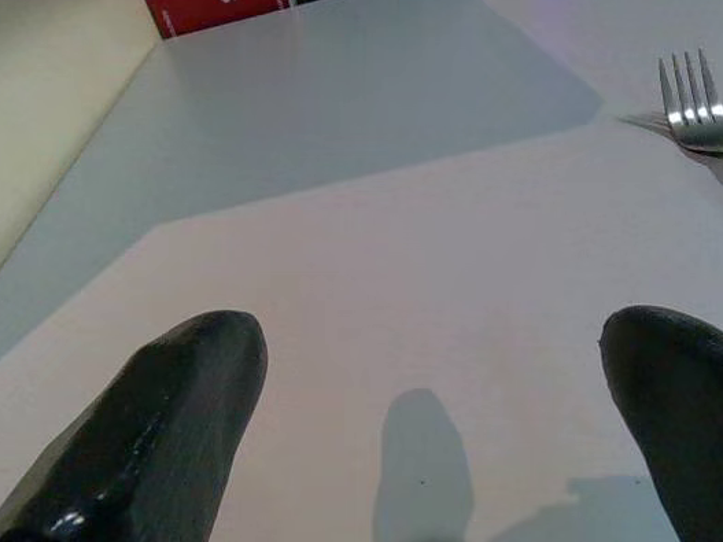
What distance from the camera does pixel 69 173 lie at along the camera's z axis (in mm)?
348

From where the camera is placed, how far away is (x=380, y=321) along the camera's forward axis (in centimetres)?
18.8

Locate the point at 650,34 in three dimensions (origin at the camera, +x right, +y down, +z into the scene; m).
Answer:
(0.175, -0.143, 0.325)

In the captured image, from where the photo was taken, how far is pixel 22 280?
26.2 centimetres

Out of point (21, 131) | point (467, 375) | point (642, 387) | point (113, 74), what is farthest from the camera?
point (113, 74)

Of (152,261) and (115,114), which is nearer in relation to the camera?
(152,261)

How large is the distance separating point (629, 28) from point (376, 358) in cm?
29.5

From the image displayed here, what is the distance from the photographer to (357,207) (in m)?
0.247

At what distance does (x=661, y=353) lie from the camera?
0.082m

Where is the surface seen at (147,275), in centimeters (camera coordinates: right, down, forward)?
(-9.2, 0.2, 24.4)

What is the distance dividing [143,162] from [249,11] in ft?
1.276

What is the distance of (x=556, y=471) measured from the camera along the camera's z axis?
0.133 meters

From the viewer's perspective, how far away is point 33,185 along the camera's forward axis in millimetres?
352

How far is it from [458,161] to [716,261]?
0.396 feet

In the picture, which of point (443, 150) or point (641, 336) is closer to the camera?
point (641, 336)

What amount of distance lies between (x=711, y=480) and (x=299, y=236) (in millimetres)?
189

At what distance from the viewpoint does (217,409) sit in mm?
82

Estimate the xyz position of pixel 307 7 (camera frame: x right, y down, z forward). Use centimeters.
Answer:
(-5.4, -26.8, 56.9)

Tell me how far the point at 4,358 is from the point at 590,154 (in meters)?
0.252

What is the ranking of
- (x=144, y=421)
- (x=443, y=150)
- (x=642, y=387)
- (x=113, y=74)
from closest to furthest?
(x=144, y=421)
(x=642, y=387)
(x=443, y=150)
(x=113, y=74)

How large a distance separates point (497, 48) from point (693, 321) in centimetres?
32.3

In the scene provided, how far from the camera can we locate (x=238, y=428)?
0.306 feet

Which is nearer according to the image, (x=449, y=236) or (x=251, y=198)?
(x=449, y=236)
